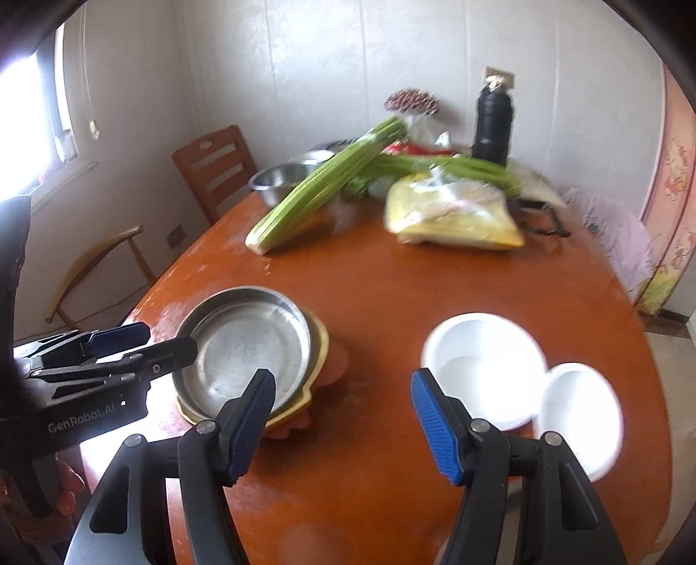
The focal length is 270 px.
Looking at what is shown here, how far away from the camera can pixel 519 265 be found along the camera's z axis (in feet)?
1.13

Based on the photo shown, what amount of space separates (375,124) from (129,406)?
115.1 centimetres

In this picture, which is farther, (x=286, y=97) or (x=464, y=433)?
(x=286, y=97)

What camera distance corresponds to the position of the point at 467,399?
0.698ft

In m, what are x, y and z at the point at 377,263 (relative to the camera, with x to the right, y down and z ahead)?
(0.045, -0.056, 0.363)

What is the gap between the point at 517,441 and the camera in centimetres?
6.7

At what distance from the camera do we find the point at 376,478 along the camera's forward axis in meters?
0.18

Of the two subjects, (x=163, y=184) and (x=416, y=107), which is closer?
(x=416, y=107)

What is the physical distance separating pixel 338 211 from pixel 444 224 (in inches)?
8.40

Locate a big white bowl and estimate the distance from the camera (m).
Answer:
[483, 370], 0.229 m

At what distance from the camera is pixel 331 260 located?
37.4 centimetres

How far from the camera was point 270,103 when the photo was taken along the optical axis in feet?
2.95

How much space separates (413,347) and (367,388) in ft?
0.22

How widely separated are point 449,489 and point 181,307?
0.39 metres

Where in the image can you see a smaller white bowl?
(578,417)

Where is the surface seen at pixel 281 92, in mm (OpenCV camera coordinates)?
(-271, -906, 857)

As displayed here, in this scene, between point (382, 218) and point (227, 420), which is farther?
point (382, 218)

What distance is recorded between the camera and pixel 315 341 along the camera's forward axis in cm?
22.7

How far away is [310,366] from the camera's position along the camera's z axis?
0.21 meters
